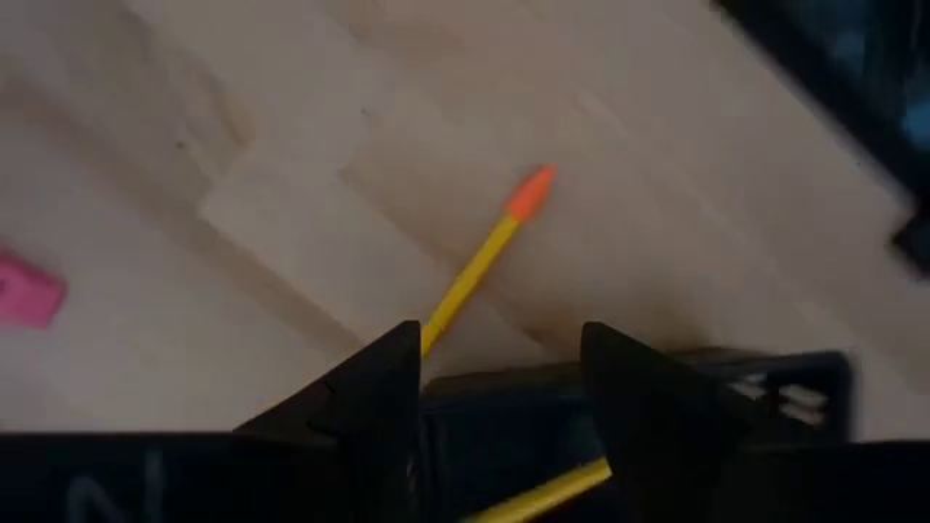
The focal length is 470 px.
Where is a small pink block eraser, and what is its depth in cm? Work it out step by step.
Location: (34, 291)
Edges: (23, 326), (34, 267)
Apparent span = √((34 − 23)² + (326 − 267)²) = 60 px
Actual span ≈ 2.4 cm
Distance = focal length × actual span ÷ apparent span = 470 × 2.4 ÷ 60 = 18.8 cm
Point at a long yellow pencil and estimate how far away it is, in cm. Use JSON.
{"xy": [528, 198], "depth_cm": 18.8}
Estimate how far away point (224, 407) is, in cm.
19.6
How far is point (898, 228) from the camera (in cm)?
20.9
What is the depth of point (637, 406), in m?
0.080
